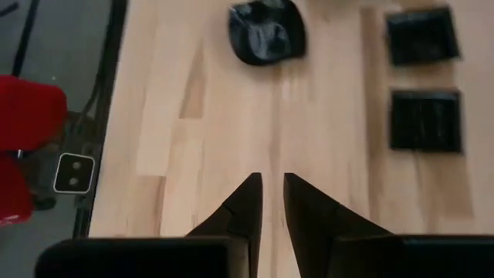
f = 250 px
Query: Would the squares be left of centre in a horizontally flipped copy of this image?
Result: yes
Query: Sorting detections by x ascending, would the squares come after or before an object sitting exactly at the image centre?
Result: after
